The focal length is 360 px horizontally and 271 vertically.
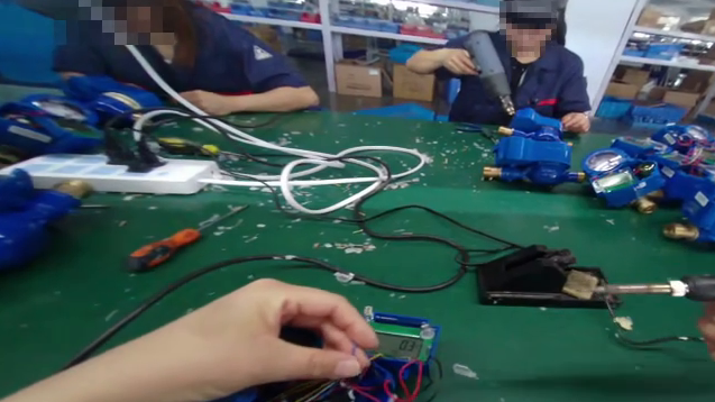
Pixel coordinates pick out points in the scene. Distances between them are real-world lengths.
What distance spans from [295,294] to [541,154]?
569mm

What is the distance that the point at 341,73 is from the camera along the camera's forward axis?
4366 mm

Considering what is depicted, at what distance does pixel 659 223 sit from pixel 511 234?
293mm

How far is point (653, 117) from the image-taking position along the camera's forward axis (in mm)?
3794

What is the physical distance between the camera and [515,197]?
1.970 feet

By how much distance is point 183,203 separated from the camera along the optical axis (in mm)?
614

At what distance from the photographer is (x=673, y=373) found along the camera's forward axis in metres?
0.249

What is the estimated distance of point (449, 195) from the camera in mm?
604

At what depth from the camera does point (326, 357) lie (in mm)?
208

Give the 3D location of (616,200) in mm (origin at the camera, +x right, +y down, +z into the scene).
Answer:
(435, -5, 515)

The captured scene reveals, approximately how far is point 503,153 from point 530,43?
68.1cm

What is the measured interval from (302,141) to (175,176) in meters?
0.315

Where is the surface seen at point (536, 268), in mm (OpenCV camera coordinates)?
(186, 95, 339)

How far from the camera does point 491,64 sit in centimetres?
90.3

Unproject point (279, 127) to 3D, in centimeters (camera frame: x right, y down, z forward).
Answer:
(-17.3, -24.1, 99.9)

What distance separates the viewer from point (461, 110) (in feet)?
4.339
